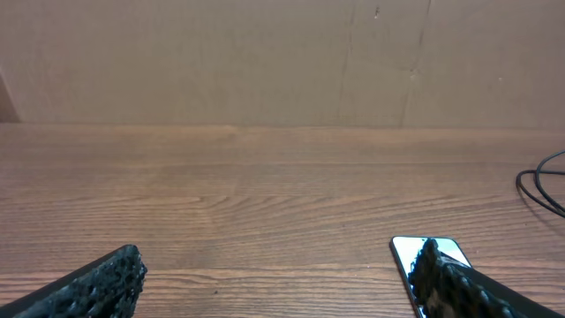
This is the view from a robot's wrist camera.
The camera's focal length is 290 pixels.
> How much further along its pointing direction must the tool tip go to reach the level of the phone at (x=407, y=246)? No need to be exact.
~18 cm.
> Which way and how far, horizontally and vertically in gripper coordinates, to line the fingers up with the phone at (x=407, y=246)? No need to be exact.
Right by 14 cm, down by 16 cm.
